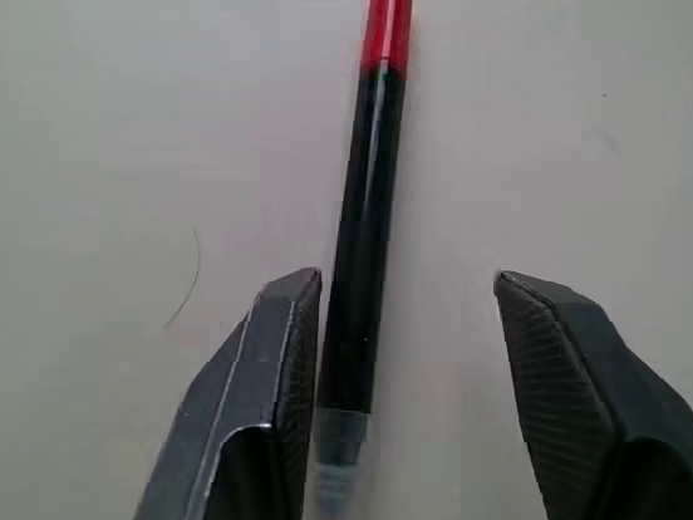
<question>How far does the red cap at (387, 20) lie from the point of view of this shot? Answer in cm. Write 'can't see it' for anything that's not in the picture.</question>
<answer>12.4 centimetres.</answer>
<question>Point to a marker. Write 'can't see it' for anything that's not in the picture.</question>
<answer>(359, 249)</answer>
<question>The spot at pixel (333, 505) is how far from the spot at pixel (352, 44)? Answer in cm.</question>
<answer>11.4 centimetres.</answer>
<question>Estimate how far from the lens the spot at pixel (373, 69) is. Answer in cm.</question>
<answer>12.2 centimetres.</answer>
